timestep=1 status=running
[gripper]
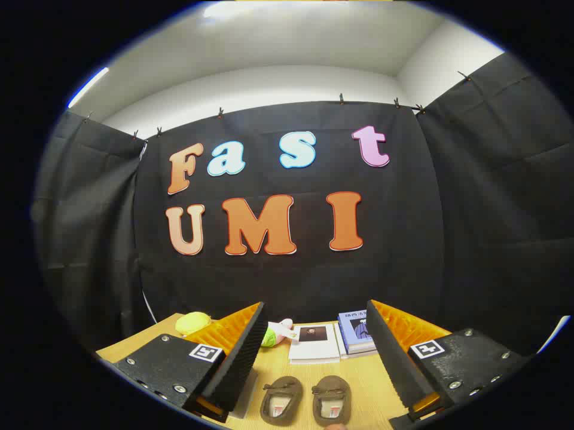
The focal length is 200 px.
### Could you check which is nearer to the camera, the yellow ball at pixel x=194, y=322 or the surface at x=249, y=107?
The yellow ball at pixel x=194, y=322.

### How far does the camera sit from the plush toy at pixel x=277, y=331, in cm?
~54cm.

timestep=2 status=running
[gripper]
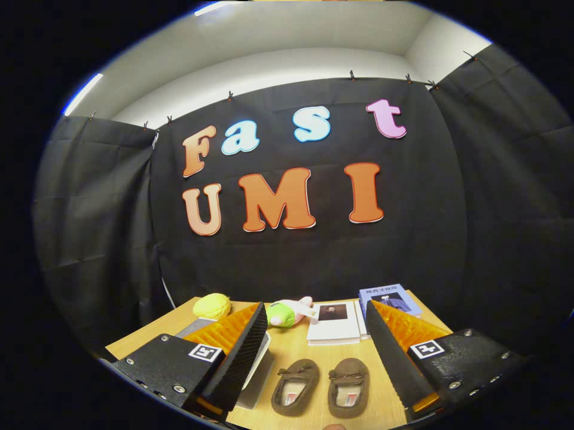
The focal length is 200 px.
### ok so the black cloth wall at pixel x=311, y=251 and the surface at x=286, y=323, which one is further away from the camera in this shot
The black cloth wall at pixel x=311, y=251.

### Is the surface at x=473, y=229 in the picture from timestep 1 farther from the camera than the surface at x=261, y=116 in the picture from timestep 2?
No.

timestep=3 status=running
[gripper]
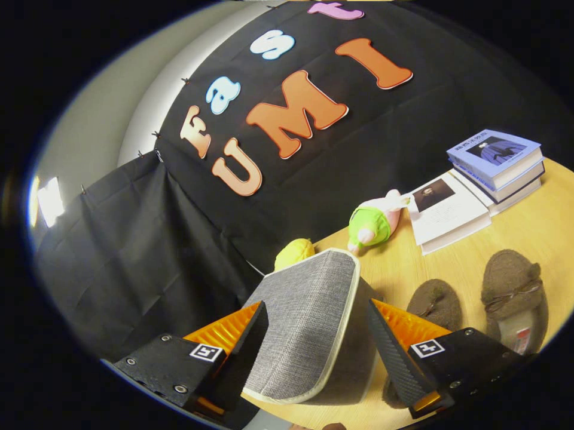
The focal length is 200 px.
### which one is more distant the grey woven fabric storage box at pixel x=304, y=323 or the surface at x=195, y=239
The surface at x=195, y=239.

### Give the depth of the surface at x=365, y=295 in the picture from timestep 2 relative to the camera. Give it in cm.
~54cm.

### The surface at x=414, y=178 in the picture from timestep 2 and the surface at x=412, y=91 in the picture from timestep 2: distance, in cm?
~65cm.

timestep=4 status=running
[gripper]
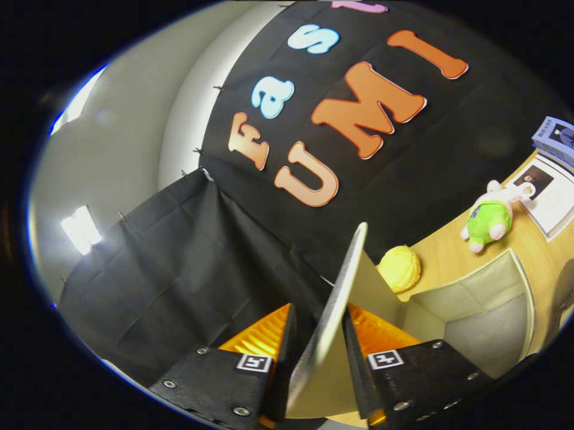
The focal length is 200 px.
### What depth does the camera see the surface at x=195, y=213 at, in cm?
~110cm.

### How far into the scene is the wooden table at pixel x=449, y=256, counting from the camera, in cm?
~40cm.

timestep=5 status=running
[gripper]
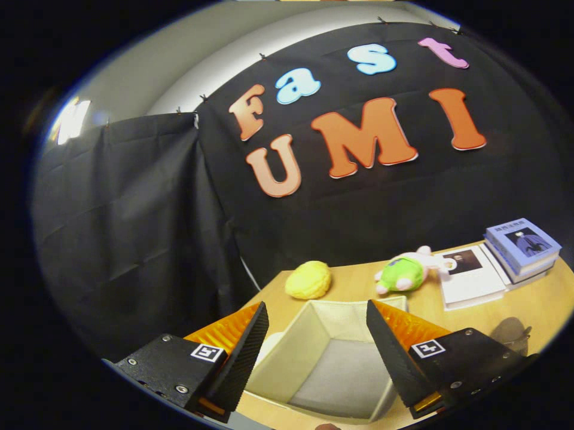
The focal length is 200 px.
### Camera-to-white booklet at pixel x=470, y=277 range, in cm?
~29cm.

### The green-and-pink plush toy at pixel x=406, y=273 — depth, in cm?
~37cm.

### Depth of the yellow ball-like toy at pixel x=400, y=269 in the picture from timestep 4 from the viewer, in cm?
~46cm.

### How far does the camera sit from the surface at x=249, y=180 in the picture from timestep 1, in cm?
~94cm.

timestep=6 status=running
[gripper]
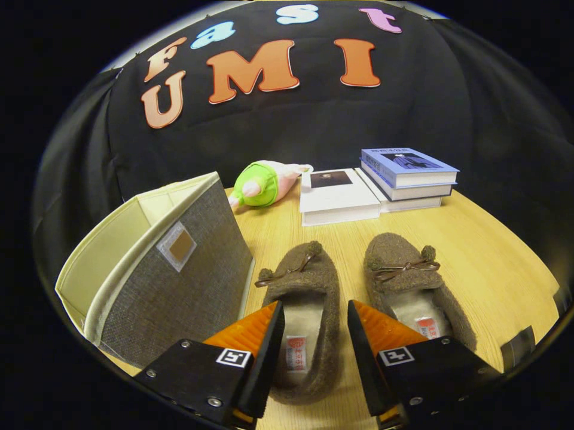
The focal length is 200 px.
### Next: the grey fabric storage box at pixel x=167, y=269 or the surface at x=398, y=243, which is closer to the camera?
The grey fabric storage box at pixel x=167, y=269.

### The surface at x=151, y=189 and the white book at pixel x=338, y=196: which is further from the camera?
The surface at x=151, y=189.

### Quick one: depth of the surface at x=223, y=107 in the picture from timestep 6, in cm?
~61cm.

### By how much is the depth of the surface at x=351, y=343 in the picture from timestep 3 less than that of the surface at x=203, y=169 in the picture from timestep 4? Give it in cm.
112cm.

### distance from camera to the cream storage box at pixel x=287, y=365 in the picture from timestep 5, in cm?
~24cm.

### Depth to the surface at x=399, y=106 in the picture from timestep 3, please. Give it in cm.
~48cm.

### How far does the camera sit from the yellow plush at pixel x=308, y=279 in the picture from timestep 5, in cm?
~58cm.

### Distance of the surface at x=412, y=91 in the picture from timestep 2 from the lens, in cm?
~72cm.

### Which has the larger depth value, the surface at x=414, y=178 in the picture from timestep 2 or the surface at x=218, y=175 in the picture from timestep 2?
The surface at x=218, y=175 in the picture from timestep 2.

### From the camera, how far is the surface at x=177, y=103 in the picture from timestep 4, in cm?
~123cm.

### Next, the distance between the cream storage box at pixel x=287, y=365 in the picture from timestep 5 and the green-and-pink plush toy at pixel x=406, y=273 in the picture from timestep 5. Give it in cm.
~35cm.

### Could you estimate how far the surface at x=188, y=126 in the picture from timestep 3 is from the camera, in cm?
~93cm.

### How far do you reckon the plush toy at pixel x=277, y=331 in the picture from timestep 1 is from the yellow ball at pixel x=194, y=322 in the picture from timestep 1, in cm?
~36cm.

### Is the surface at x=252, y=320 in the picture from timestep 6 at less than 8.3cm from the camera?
No.

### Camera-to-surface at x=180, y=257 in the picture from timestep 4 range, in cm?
~94cm.

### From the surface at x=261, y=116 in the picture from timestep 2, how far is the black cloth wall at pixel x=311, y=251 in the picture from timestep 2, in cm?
~84cm.

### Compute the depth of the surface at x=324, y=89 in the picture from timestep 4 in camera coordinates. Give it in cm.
~58cm.

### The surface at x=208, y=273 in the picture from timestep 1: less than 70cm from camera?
No.

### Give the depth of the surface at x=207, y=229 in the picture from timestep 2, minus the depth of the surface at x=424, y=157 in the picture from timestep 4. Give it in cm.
47cm.

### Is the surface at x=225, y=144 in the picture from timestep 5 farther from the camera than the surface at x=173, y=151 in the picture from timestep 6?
Yes.

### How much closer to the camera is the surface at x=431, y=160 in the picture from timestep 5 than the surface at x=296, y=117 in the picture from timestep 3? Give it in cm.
14cm.

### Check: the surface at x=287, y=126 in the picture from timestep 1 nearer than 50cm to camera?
No.

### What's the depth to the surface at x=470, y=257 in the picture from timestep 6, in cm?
~20cm.

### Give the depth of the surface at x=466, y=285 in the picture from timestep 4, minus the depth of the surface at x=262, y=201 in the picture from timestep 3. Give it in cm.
-76cm.

